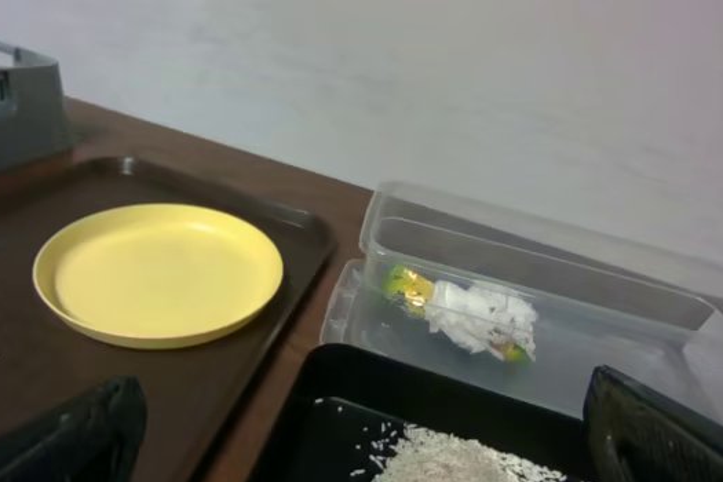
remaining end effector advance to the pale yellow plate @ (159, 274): 0.255 metres
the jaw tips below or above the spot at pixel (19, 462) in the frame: above
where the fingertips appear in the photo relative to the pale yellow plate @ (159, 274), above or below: below
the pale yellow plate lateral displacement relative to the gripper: 0.166 metres left
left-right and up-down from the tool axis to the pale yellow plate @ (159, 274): 0.166 metres left and 0.105 metres down
